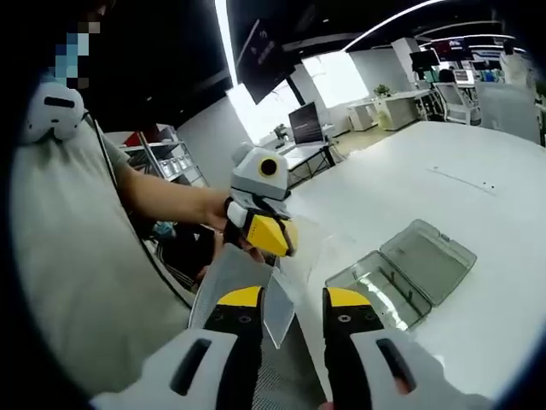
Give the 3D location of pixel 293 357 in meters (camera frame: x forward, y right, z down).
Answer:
(0.234, 0.011, 0.260)

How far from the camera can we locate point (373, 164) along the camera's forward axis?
0.70 meters

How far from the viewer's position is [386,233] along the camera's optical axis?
375 millimetres

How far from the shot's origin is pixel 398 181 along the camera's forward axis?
512 millimetres

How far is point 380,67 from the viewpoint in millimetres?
3606

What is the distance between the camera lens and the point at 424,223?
28.7 cm

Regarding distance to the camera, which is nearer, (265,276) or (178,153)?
(265,276)

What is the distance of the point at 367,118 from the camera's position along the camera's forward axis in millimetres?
3880

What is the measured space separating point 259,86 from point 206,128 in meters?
3.59

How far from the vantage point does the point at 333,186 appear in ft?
2.32

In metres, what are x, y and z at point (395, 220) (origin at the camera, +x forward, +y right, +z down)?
(0.392, 0.269, 0.031)

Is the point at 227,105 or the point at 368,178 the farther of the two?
the point at 227,105

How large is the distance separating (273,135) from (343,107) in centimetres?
272.2

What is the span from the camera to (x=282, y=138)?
2708 mm

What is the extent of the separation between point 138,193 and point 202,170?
4.37 meters

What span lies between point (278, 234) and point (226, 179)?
4540 mm

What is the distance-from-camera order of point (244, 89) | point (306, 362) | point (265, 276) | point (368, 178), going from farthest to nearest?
point (244, 89)
point (368, 178)
point (265, 276)
point (306, 362)
